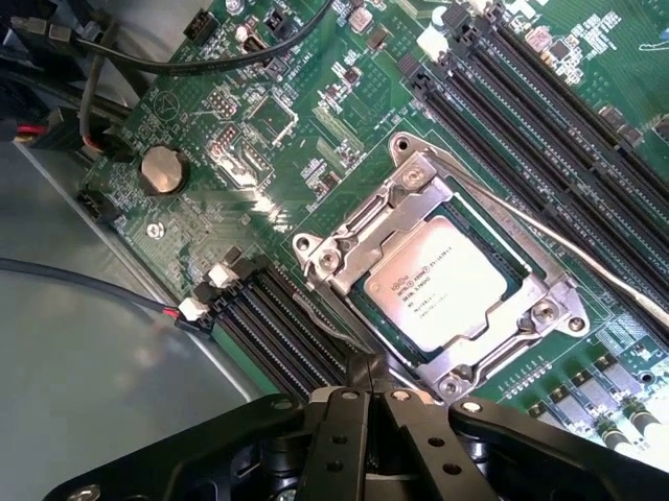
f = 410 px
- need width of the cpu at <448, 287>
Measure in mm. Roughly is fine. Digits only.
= 43
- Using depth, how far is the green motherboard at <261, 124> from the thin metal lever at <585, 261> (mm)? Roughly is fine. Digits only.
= 134
